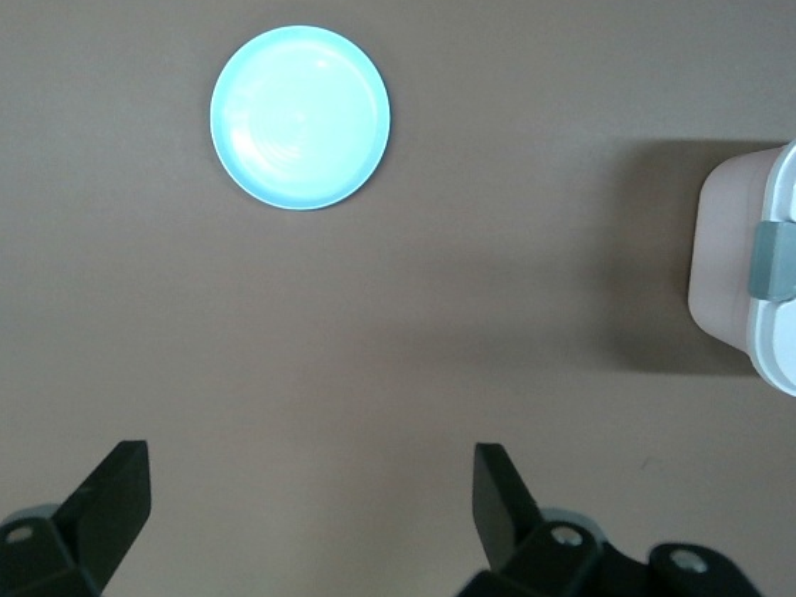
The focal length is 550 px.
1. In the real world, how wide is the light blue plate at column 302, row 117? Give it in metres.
The physical width of the light blue plate at column 302, row 117 comes out to 0.183 m.
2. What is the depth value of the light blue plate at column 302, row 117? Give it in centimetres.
The depth of the light blue plate at column 302, row 117 is 57.4 cm.
